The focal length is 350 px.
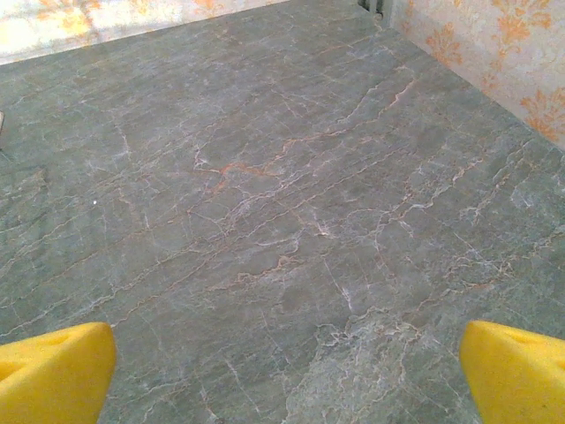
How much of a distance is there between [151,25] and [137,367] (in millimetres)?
372

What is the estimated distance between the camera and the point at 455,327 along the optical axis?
155 millimetres

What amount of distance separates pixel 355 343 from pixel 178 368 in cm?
7.9

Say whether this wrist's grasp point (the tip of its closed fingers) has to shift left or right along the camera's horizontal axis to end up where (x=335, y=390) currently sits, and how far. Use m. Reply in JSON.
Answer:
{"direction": "right", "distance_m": 0.020}

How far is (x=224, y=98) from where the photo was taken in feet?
0.946

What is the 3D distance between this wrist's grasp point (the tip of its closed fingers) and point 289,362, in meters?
0.066

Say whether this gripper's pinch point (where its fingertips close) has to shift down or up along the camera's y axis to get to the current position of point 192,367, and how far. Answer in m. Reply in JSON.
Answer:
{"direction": "down", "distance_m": 0.035}

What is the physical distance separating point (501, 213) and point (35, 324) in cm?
25.3

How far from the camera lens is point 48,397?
0.228 ft

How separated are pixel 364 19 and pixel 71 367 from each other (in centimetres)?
39.6

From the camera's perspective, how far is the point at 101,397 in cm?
8.8

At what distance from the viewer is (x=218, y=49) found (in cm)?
34.6

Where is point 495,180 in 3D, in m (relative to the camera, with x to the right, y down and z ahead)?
(0.128, -0.017, 0.208)

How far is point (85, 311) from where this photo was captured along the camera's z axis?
0.173m

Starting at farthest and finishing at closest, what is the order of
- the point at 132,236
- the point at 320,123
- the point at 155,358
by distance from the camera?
the point at 320,123, the point at 132,236, the point at 155,358

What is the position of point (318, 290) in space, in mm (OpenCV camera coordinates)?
(16, 40, 172)

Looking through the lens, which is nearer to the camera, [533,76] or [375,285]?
[375,285]

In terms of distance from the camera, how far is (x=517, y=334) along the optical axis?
0.081 meters

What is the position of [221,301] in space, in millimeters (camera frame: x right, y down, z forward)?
(-32, 46, 172)

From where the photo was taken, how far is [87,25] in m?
0.366

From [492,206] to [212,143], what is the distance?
0.186 metres

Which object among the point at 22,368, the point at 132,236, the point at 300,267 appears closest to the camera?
the point at 22,368

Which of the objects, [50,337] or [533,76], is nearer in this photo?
[50,337]

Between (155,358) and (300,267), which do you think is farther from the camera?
(300,267)

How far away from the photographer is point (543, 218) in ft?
0.618

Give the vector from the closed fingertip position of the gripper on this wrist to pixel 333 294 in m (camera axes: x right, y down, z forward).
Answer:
(0.023, 0.007, 0.076)

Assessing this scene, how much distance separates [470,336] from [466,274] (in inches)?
3.60
